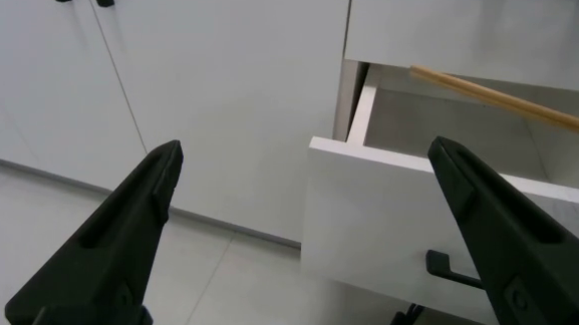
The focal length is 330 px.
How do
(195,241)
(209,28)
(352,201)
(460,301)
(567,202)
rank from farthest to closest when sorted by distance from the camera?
(195,241), (209,28), (460,301), (352,201), (567,202)

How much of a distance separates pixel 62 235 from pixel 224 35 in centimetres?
68.9

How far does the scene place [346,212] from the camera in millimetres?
330

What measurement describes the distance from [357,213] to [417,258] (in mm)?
86

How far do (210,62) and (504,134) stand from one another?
51.9cm

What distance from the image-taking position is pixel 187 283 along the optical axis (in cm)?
71.6

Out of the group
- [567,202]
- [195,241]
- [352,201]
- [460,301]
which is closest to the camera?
[567,202]

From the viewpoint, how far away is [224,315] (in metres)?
0.668

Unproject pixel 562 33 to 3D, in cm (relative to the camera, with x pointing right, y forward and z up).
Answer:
(28.4, 34.8, 13.4)

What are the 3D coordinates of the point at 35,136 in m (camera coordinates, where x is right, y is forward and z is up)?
(-0.577, 0.732, 0.058)

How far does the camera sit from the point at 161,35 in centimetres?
48.0

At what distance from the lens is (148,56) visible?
1.670ft

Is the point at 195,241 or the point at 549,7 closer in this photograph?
the point at 549,7

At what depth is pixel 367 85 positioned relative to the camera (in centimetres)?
44.8

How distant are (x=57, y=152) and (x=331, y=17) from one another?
2.284 feet

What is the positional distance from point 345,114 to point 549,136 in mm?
342

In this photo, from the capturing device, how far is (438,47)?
1.273ft

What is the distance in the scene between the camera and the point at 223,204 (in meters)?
0.678

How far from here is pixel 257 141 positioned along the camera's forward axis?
551 millimetres

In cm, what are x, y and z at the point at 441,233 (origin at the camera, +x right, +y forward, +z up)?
(14.3, 31.1, -6.7)

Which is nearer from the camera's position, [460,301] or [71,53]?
[460,301]

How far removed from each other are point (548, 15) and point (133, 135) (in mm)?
644

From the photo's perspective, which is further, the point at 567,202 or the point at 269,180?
the point at 269,180
